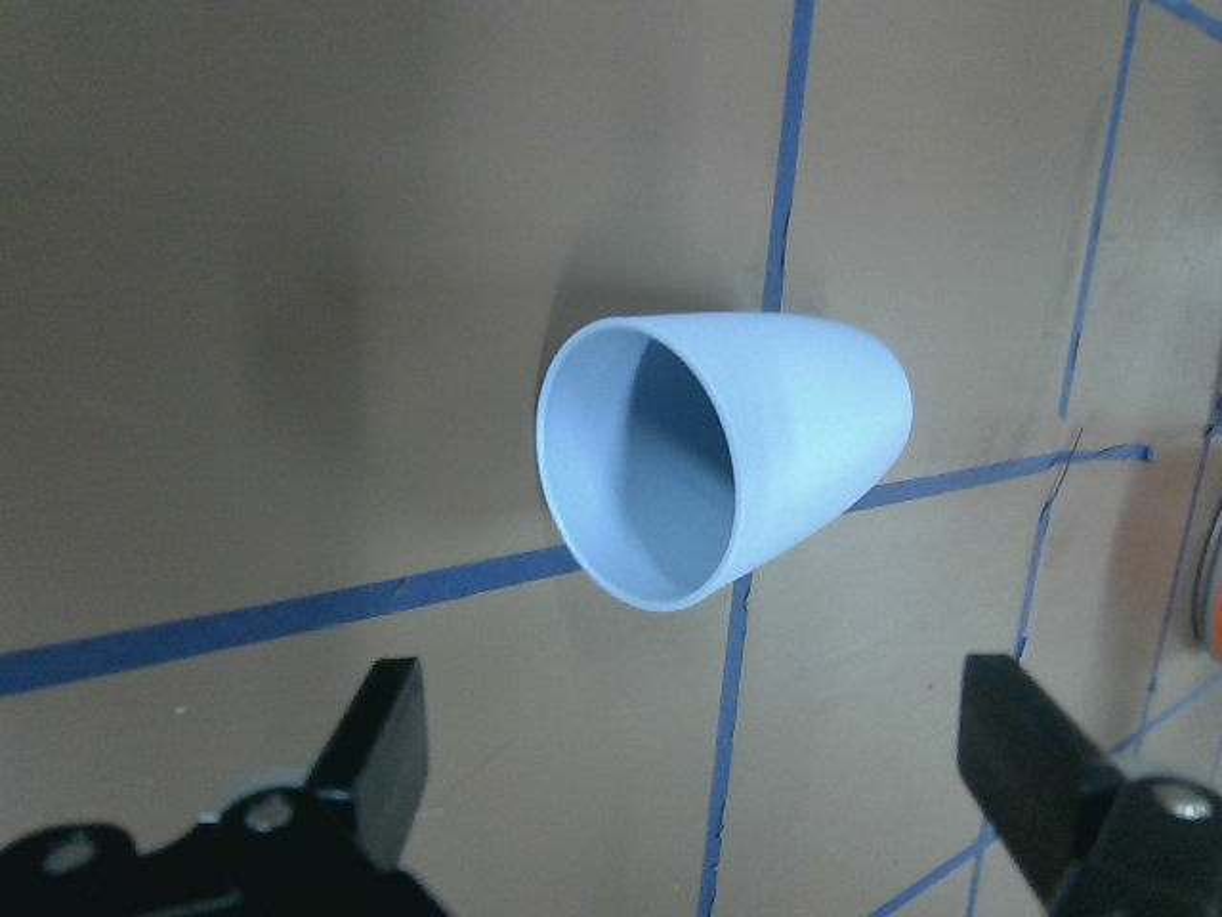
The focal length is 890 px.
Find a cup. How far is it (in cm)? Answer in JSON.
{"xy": [728, 402], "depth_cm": 21.5}
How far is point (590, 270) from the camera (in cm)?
26.9
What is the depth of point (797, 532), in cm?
24.5
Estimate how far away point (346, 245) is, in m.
0.222
